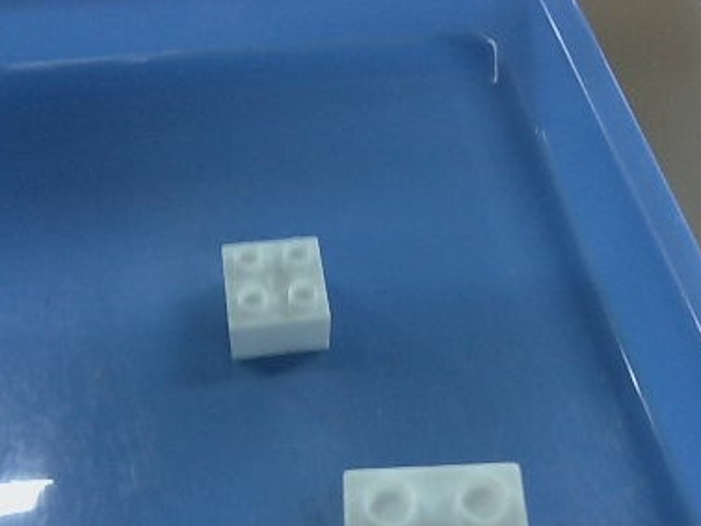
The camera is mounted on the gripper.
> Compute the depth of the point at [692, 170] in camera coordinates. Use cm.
34.5
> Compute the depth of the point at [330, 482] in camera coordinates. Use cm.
25.6
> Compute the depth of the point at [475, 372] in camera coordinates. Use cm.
28.2
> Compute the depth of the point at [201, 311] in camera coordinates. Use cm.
29.2
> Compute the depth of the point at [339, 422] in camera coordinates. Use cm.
26.8
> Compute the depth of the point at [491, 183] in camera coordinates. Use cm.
33.3
